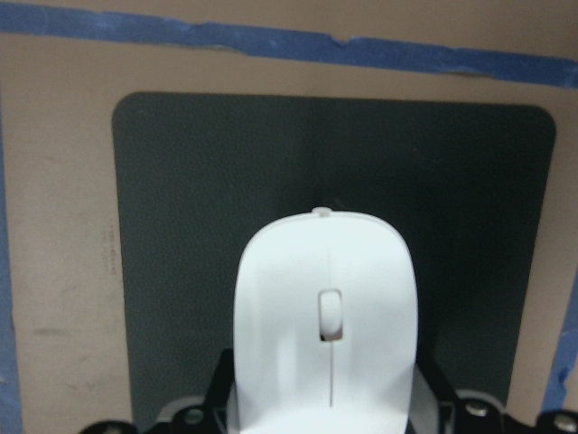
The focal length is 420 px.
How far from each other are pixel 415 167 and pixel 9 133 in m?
0.151

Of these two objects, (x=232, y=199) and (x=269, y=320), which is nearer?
(x=269, y=320)

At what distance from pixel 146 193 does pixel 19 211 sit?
49 mm

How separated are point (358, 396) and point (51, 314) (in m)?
0.125

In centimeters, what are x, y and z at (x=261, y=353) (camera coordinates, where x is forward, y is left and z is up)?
(13.1, 0.9, -4.2)

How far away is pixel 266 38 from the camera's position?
0.148 m

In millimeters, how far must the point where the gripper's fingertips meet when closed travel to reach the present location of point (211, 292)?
52

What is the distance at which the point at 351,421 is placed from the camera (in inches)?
5.42

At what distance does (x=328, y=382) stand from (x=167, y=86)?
11.6 centimetres

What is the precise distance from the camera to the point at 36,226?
6.34 inches

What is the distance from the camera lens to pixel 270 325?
0.130m

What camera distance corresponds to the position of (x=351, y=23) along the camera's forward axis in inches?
5.80

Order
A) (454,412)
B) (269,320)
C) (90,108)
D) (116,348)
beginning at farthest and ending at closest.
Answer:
(116,348) > (90,108) > (269,320) > (454,412)

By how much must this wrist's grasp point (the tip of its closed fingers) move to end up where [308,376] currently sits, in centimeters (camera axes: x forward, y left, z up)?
(-2.7, 0.6, 0.7)

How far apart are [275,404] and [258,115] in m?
0.099

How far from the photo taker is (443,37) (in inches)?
5.88

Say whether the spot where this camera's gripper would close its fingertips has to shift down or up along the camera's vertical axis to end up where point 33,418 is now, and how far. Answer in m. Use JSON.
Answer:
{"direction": "down", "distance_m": 0.030}

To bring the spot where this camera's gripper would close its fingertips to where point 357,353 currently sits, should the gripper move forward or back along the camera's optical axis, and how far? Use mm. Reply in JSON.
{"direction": "back", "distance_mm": 27}

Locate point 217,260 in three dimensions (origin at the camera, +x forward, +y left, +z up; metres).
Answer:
(0.165, 0.029, -0.017)

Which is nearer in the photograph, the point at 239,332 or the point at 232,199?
the point at 239,332

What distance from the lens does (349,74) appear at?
151mm

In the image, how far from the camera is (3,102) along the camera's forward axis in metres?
0.150

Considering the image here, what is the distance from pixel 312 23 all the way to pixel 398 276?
0.091 m

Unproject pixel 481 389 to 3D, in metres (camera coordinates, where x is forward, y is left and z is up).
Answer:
(0.183, -0.083, -0.075)

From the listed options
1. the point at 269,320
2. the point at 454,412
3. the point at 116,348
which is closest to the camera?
the point at 454,412

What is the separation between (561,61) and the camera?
0.499ft

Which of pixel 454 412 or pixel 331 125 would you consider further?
pixel 331 125
